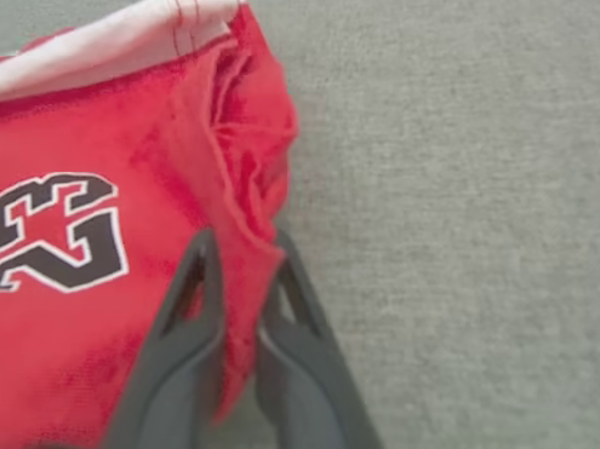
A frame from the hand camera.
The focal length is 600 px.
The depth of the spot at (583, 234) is 0.13 m.
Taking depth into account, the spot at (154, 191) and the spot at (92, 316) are 0.04 m apart.
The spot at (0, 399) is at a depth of 0.09 m.
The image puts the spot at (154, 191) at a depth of 0.13 m.
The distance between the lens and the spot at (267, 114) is 0.14 m.
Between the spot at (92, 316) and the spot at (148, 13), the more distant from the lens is the spot at (148, 13).
